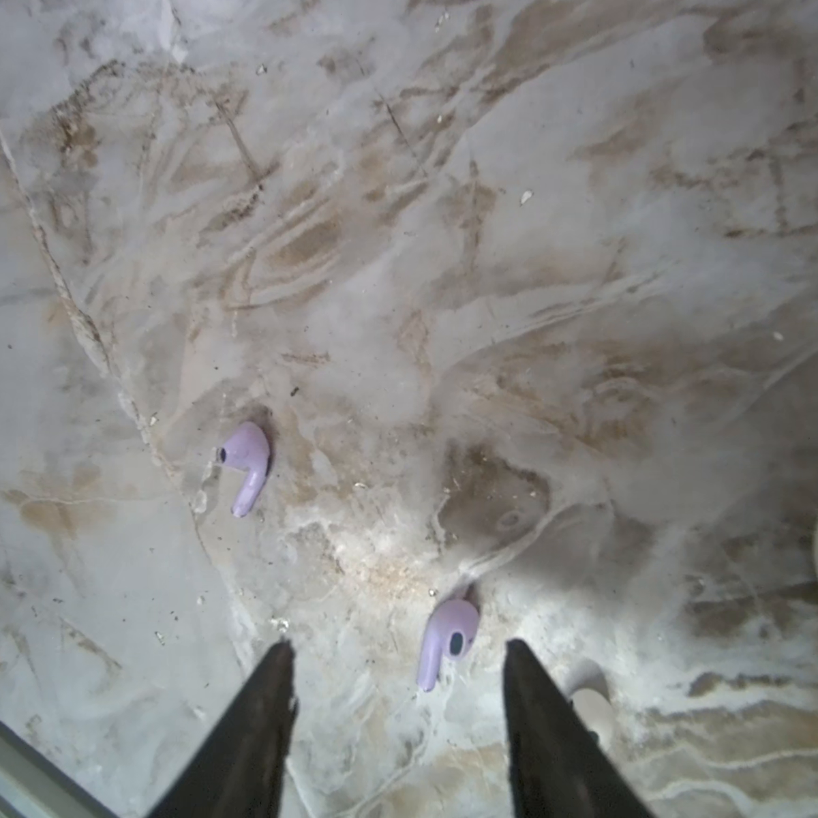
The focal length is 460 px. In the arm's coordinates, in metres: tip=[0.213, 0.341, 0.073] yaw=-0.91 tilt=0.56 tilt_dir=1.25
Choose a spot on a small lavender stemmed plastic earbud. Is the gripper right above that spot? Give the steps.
Small lavender stemmed plastic earbud: pixel (448, 639)
Where the gripper would land: (452, 570)
Error right in the picture ≈ 0.000 m
Error up in the picture ≈ -0.019 m
Picture right, in the arm's axes = (cos(yaw), sin(yaw)) = (cos(-0.91), sin(-0.91)) = (0.614, -0.790)
Picture up, in the arm's axes = (-sin(yaw), cos(yaw)) = (0.790, 0.614)
Move = error right * picture right + error up * picture up = 0.000 * (0.614, -0.790) + (-0.019) * (0.790, 0.614) = (-0.015, -0.012) m
Goal = tip + move = (0.213, 0.341) + (-0.015, -0.012) = (0.198, 0.329) m
Distance to move = sqrt((-0.015)^2 + (-0.012)^2) = 0.019 m
Lined up (within 0.02 m)? 0.019 < 0.02, so yes
